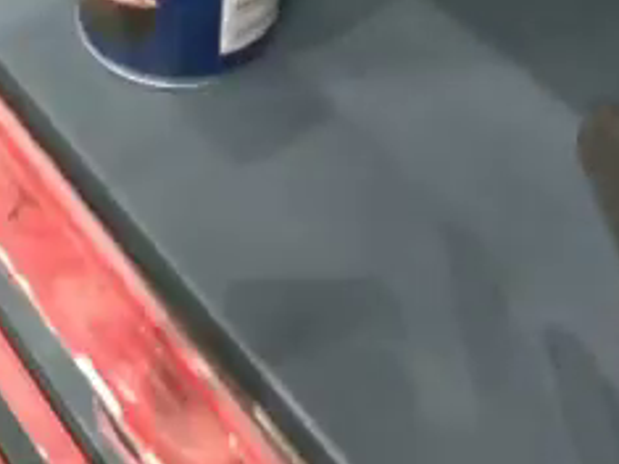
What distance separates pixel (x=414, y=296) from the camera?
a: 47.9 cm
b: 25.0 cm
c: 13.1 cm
b
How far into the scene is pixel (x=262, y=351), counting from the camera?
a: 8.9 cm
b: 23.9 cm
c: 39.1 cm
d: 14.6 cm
b
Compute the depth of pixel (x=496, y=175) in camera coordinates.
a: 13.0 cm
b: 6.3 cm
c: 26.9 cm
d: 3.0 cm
c
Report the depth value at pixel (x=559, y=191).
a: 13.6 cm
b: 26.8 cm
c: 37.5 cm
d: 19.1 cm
b
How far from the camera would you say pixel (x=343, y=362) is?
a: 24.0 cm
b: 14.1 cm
a
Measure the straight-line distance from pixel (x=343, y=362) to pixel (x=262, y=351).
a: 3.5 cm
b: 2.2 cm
b
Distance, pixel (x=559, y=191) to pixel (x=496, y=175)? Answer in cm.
1.9 cm.
